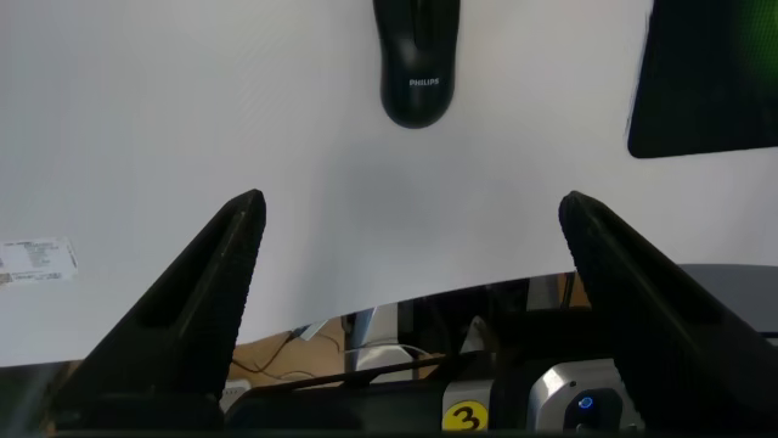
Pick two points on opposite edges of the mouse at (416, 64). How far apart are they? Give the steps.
Physical size: about 5.1 cm
Edge pixels: (382, 64), (455, 64)
Size in the image = 455 - 382 = 73 px
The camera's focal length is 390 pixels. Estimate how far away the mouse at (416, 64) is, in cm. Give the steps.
Depth = focal length * physical size / size in the image = 390 * 5.1 / 73 = 27.2 cm
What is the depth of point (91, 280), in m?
0.335
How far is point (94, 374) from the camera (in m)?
0.064
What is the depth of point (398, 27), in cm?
26.1
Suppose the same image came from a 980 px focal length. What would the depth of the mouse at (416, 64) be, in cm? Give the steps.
Depth = focal length * physical size / size in the image = 980 * 5.1 / 73 = 68.5 cm
